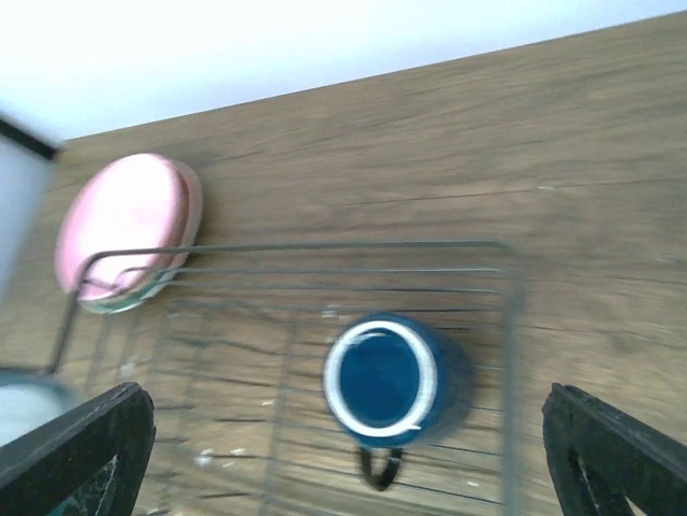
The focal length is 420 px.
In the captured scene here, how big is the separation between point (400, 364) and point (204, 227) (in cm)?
36.0

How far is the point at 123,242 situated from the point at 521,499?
0.518 metres

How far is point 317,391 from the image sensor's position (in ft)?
1.276

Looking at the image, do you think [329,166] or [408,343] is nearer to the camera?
[408,343]

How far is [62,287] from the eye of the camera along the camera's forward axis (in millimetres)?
613

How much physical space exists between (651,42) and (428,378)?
36.8 centimetres

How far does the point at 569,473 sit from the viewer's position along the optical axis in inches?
3.29

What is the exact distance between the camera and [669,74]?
354mm

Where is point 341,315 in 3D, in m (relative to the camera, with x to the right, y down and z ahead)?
(0.000, 0.056, 0.406)

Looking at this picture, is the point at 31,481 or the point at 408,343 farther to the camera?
the point at 408,343

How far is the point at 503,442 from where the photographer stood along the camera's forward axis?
0.312 metres

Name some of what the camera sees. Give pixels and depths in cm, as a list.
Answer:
- pink plate [127, 224]: 55.5 cm

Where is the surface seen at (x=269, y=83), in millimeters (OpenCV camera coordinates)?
(-93, -226, 541)

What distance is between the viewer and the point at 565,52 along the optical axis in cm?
40.2

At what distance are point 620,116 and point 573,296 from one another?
0.167 m

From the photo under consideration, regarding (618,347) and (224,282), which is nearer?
(618,347)

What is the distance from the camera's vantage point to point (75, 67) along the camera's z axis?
1.877 ft

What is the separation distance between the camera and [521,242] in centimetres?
35.8
